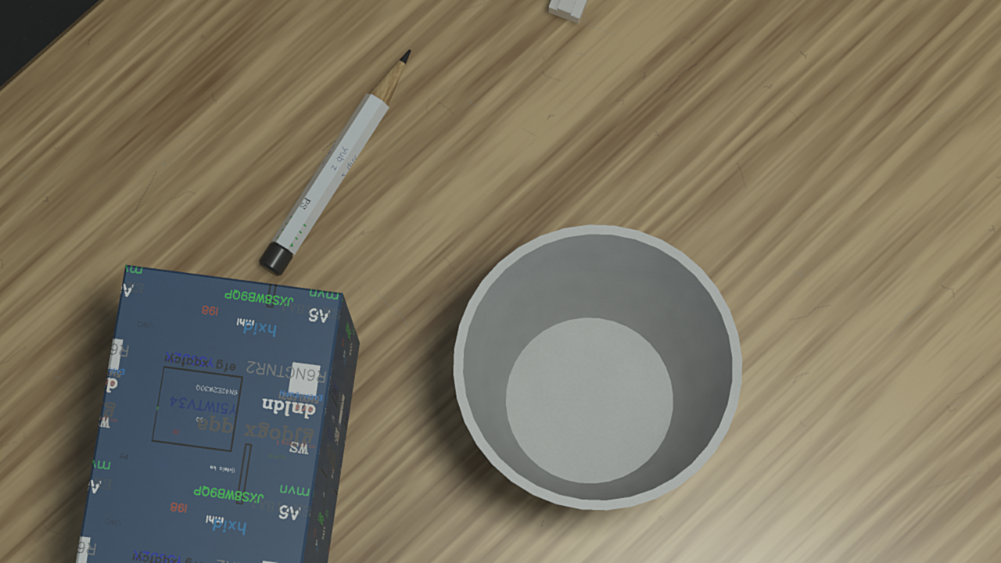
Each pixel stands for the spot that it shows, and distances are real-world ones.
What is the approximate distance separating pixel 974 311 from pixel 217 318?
0.269m

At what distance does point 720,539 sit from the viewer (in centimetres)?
83.6

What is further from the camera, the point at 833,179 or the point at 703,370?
the point at 833,179

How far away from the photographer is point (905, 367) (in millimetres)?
848

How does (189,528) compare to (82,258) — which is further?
(82,258)

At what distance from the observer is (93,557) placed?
2.434 ft

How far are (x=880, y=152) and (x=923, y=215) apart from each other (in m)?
0.027

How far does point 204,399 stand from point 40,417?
11.6 centimetres

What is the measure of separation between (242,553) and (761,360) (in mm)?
206

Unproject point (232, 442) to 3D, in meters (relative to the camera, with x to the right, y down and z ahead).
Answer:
(-0.082, 0.049, 0.749)

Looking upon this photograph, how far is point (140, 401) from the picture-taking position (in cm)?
75.1

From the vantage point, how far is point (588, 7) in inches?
34.35

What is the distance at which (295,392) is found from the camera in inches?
29.59

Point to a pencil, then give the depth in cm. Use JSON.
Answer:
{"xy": [331, 172], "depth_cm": 85.2}

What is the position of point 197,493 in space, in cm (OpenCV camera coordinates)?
(-9.2, 6.5, 74.6)

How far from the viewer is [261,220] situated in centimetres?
85.8

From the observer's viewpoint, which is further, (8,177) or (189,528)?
(8,177)

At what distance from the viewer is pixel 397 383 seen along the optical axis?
0.847 meters
